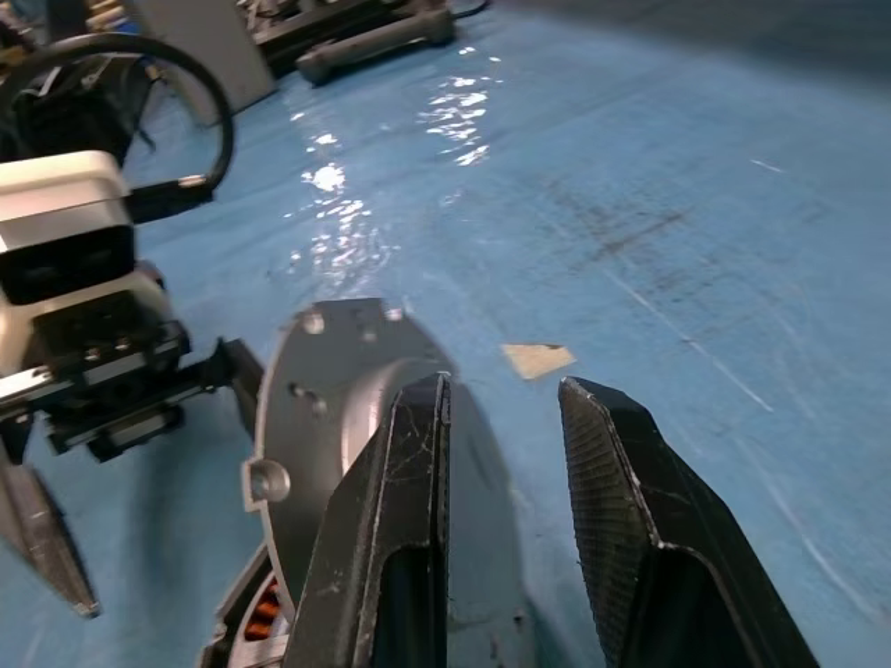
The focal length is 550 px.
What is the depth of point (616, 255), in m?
0.287
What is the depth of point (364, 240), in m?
0.371
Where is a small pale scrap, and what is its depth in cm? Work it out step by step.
Pixel: (533, 361)
Edges: (511, 361), (572, 361)
Span in pixels = 572 - 511 = 61 px
Actual span ≈ 2.8 cm
Depth = focal length * actual span / span in pixels = 550 * 2.8 / 61 = 25.2 cm
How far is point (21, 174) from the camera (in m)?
0.161
